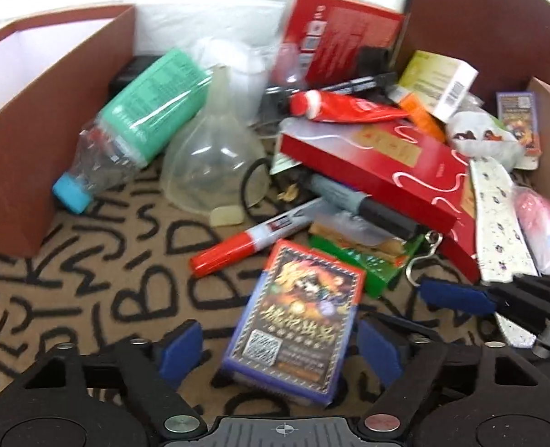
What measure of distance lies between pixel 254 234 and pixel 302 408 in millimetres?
111

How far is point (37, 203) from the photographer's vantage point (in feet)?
0.63

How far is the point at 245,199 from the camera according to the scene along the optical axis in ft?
0.76

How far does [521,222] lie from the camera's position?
10.51 inches

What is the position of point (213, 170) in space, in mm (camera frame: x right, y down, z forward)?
(-44, -39, 244)

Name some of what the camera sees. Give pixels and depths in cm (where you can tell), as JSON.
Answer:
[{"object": "red marker", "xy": [250, 244], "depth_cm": 21.7}, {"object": "clear funnel", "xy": [214, 162]}, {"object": "green-labelled bottle", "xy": [141, 121], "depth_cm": 21.9}, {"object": "brown open box", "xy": [18, 153], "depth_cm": 16.1}, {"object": "card box", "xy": [296, 321]}, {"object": "tan cloth", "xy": [41, 299], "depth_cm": 17.8}]

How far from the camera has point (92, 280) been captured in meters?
0.19

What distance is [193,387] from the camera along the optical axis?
6.31 inches

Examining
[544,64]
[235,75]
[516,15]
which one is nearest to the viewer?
[235,75]

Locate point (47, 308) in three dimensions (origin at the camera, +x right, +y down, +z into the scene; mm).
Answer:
(-144, 51, 175)

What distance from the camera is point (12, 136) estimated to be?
5.91 inches

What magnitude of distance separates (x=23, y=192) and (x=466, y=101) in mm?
411

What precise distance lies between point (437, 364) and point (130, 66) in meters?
0.39

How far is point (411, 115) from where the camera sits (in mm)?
302

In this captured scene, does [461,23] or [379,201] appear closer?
[379,201]

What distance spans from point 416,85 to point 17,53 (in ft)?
1.64

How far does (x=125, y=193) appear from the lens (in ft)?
0.82

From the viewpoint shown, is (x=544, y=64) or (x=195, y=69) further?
(x=544, y=64)
